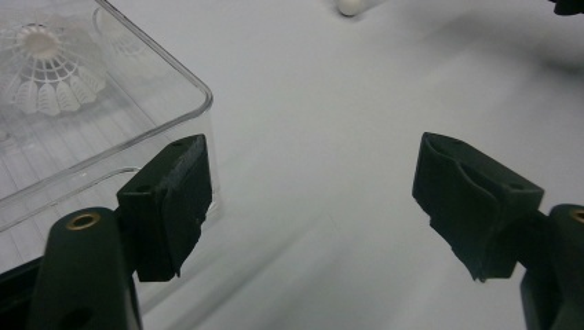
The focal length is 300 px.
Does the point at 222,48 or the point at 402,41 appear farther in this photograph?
the point at 402,41

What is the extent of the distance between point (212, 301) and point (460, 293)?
0.126 metres

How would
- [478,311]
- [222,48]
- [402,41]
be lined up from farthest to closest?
[402,41] > [222,48] > [478,311]

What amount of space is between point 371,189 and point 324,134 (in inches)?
2.10

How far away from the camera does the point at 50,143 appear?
185 millimetres

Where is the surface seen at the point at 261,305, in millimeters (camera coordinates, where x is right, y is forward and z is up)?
(-15, 142, -67)

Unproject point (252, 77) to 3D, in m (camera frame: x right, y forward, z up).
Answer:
(-0.033, 0.250, 0.073)

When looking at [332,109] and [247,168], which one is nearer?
[247,168]

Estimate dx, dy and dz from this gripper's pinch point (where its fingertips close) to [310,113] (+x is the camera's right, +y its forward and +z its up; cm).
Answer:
(0.9, 12.2, 3.5)

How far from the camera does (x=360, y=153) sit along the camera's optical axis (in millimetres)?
209

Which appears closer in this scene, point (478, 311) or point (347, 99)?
point (478, 311)

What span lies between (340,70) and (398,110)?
0.065 meters

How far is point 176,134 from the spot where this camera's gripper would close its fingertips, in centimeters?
4.3

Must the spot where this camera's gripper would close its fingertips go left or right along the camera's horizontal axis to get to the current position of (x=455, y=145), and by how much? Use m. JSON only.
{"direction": "right", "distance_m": 0.044}

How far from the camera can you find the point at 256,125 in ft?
0.706

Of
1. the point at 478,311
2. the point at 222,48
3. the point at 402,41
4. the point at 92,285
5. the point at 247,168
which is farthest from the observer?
the point at 402,41

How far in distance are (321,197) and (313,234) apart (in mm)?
26

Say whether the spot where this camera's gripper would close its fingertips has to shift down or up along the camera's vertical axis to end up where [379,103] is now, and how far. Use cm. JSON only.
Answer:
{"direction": "up", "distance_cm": 4.6}

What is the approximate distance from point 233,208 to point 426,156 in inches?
4.45

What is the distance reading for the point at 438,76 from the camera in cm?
28.2

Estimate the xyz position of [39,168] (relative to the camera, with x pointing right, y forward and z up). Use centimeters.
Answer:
(-14.8, 17.4, -0.2)

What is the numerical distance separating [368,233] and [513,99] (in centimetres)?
21.1

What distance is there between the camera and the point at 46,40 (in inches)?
8.47

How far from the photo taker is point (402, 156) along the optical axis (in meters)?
0.211

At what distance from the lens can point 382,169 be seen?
0.661 feet

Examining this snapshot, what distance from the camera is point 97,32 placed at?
0.266 meters

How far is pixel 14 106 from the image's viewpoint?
7.41 inches
